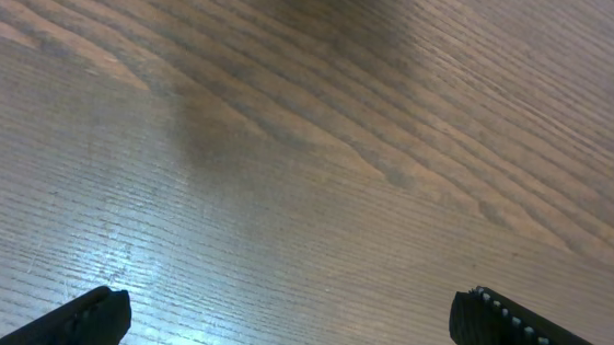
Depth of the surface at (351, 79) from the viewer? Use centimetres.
23.6 centimetres

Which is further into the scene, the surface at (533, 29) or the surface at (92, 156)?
the surface at (533, 29)

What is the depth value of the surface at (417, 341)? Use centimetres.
26.3 centimetres

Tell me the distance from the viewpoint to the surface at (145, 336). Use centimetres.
21.1 centimetres

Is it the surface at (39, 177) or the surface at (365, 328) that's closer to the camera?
the surface at (39, 177)

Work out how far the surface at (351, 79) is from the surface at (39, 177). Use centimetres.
19.4 centimetres

